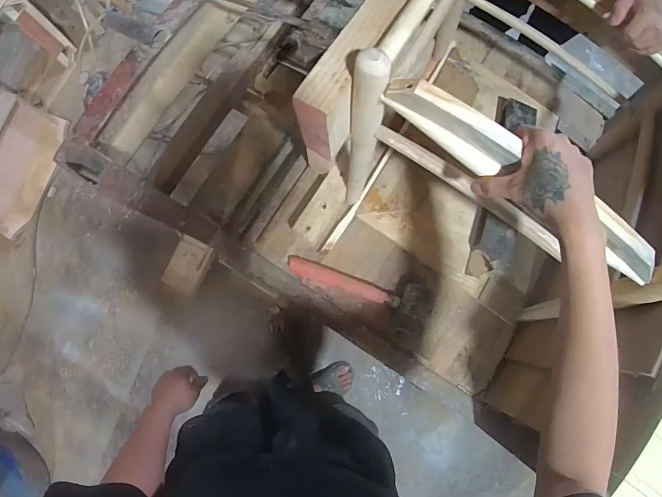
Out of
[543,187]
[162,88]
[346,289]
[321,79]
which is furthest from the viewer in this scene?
[346,289]

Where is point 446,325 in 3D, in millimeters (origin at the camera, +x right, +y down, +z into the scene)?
(245, 156, 840)

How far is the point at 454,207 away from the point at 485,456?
95.1 centimetres

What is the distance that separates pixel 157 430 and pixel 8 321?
1.491m

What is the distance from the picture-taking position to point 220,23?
22.50 inches

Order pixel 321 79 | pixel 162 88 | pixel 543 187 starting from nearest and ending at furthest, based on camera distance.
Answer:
pixel 543 187, pixel 321 79, pixel 162 88

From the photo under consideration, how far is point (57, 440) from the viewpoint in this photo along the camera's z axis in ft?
4.222

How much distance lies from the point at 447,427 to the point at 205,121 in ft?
3.967

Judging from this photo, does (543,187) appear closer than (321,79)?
Yes

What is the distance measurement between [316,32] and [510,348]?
0.710m

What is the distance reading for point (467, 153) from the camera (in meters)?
0.429

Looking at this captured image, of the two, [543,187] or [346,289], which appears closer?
[543,187]

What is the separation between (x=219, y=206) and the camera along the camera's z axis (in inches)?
34.81

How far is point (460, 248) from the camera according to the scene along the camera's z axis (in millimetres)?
847

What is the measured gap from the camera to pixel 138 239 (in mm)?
1471

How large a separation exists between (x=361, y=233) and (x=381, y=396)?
0.738 metres

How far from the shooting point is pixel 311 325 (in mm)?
1315

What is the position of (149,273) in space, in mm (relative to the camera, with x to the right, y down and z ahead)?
(-669, 95, 1451)

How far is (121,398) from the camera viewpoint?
4.401 feet

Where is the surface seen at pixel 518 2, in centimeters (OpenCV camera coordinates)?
(53.4, -61.7, 88.0)

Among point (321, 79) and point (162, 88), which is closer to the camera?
point (321, 79)

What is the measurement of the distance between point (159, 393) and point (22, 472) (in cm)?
108.2

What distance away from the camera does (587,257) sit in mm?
316
